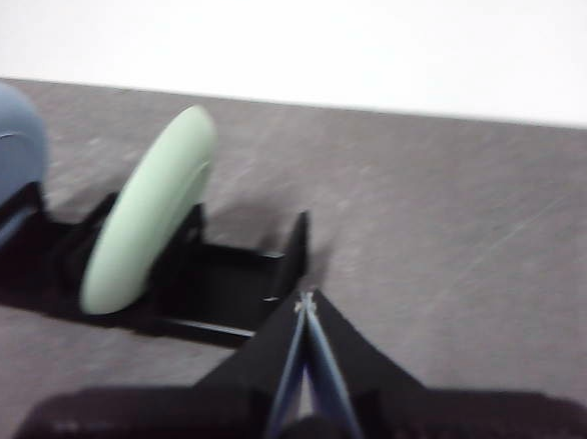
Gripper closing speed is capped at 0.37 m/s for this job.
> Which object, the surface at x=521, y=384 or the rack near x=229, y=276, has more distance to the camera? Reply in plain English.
The more distant is the rack near x=229, y=276.
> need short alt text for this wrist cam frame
A gripper points toward a black rack holding a pale green disc-like item and a blue one at the left edge.
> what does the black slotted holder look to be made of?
Probably black plastic
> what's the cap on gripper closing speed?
0.37 m/s
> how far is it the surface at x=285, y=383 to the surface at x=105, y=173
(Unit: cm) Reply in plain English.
Approximately 62.6 centimetres.
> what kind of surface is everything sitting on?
A flat, mottled grey-brown surface with a plain white background behind it.
